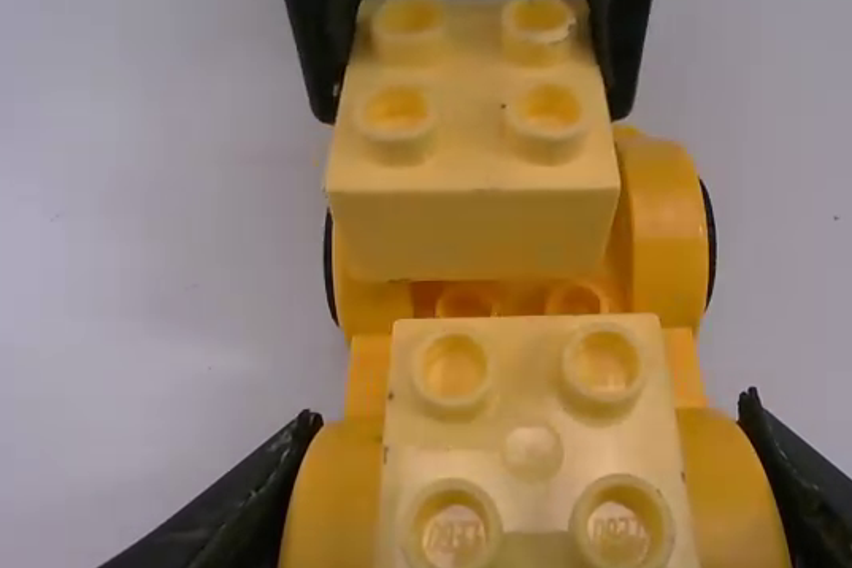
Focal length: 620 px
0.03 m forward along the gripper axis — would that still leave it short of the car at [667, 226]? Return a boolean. False
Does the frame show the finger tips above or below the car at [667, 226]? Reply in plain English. The finger tips appear below the car at [667, 226] in the frame.
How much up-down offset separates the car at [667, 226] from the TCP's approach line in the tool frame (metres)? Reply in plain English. From the hand camera's perspective, the car at [667, 226] is offset from the gripper centerline by 0.032 m up.
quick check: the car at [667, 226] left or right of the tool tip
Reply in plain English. Aligning the TCP with the car at [667, 226] requires a shift to the right.
